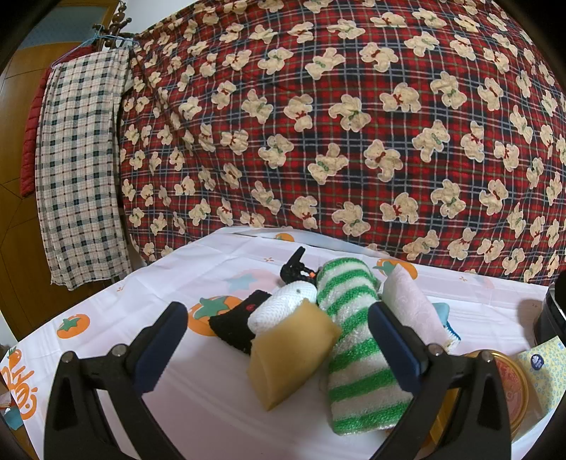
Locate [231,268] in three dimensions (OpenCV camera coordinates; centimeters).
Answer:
(-8.0, 4.6, 37.4)

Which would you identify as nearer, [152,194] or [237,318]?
[237,318]

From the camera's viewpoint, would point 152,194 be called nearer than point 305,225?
No

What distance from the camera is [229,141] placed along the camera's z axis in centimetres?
44.0

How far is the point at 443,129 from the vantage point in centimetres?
25.5

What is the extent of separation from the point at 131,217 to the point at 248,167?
0.54 meters

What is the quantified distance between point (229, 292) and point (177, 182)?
459 mm

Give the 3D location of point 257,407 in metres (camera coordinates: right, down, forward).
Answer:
(-0.016, 0.138, 0.142)

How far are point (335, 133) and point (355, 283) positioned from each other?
27.9cm

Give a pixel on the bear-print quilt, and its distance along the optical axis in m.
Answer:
[318,117], 0.346 m

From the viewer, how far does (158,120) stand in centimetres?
56.6

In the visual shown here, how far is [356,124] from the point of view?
0.32 metres

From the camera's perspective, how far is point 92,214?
592 millimetres

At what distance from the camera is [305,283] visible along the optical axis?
0.25 metres

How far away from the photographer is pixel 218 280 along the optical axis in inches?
13.31

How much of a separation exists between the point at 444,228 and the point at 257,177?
0.40m

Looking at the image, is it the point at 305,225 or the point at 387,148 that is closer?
the point at 387,148

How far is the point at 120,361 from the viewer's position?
0.179 ft
